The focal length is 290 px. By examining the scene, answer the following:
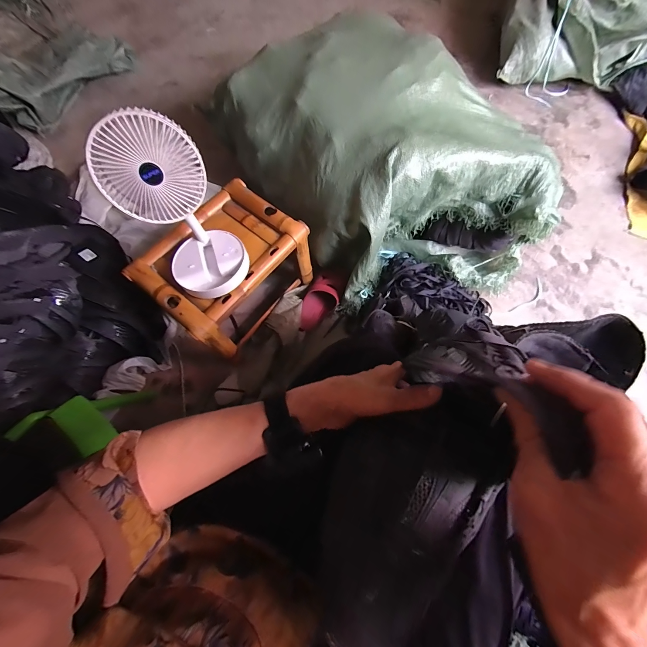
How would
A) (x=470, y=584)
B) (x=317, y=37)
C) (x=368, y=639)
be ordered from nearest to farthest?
(x=368, y=639) → (x=470, y=584) → (x=317, y=37)

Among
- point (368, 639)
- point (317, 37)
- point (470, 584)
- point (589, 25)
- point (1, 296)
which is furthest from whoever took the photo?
point (589, 25)

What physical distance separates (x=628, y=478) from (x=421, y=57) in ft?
3.028

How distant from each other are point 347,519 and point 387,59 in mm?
957

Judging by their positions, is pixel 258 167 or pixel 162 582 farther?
pixel 258 167

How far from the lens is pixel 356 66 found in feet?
2.401

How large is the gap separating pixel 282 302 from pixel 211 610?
2.143ft

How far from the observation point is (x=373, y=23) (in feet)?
2.559

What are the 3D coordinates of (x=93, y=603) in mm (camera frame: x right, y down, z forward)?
(-179, 218, 228)

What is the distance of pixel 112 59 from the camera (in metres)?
1.437

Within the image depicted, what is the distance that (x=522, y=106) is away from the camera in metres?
1.259

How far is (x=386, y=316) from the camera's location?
1.680 ft

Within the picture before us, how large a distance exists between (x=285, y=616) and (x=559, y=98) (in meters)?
1.932

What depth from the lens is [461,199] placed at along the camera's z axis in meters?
0.766

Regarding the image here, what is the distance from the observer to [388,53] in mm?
726

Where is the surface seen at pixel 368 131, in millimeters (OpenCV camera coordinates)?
(103, -441, 669)

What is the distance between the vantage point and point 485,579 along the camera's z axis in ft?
0.929

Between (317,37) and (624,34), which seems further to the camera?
(624,34)

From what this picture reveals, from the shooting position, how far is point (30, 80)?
1.221 m

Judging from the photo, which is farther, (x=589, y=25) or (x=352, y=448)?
(x=589, y=25)

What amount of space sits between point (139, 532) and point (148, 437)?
0.229ft

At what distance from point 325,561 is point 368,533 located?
0.047m

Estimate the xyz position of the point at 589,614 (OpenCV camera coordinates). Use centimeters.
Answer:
(12.1, 13.2, 13.3)
